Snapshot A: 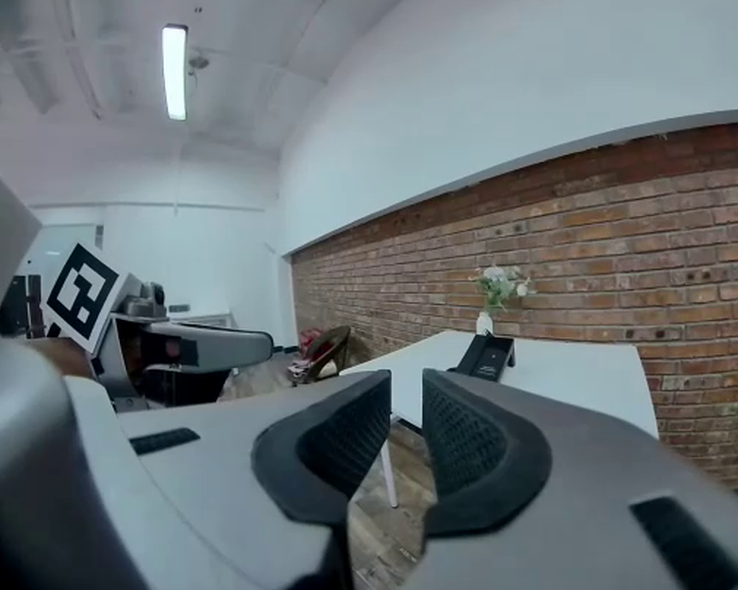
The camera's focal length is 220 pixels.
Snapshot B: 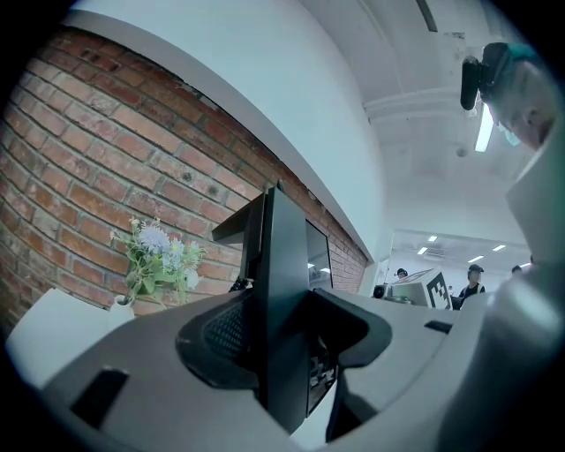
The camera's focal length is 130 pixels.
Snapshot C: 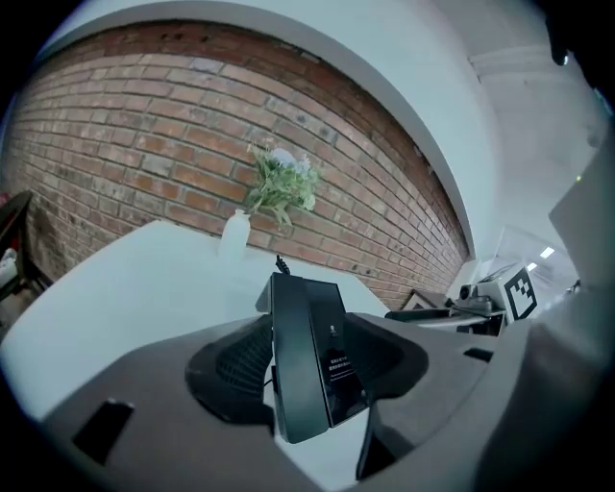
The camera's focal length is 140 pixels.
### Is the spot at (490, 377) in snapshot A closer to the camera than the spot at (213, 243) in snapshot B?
no

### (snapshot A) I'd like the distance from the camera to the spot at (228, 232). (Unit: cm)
285.5

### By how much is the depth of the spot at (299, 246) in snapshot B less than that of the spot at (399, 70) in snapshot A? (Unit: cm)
81.1

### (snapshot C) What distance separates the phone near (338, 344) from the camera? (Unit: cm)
16.7

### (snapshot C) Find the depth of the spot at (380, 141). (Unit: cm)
47.2

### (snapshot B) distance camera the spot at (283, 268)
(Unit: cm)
8.4

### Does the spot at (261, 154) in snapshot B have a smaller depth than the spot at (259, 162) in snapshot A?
yes

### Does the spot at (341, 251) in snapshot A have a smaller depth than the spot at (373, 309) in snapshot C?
no

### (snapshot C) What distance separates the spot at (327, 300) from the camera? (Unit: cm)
20.9

